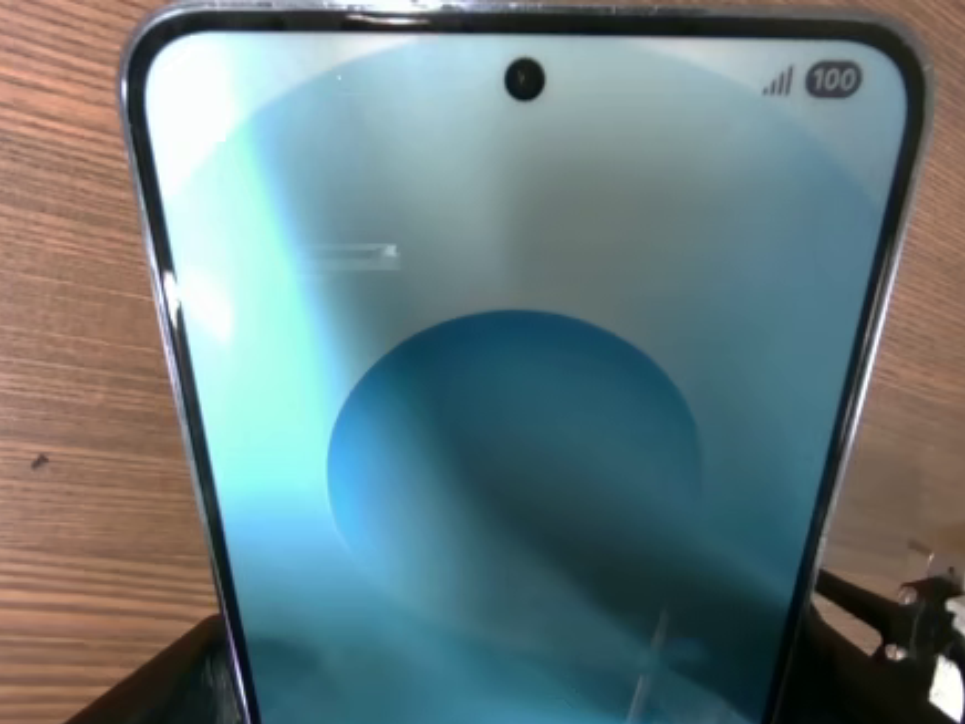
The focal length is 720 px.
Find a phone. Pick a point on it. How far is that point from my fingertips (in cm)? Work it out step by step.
Where the fingertips would meet: at (504, 653), depth ≈ 9.5 cm
Phone: at (525, 222), depth ≈ 6.5 cm
Ahead = object depth - fingertip depth = 6.5 - 9.5 = -3.0 cm
Right of the fingertips ≈ 0.2 cm
Down from the fingertips ≈ -5.0 cm
Distance = √(ahead² + right² + down²) = √((-3.0)² + 0.2² + (-5.0)²) = 5.8 cm
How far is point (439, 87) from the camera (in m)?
0.061
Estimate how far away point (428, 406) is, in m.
0.072
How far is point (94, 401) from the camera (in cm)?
20.1
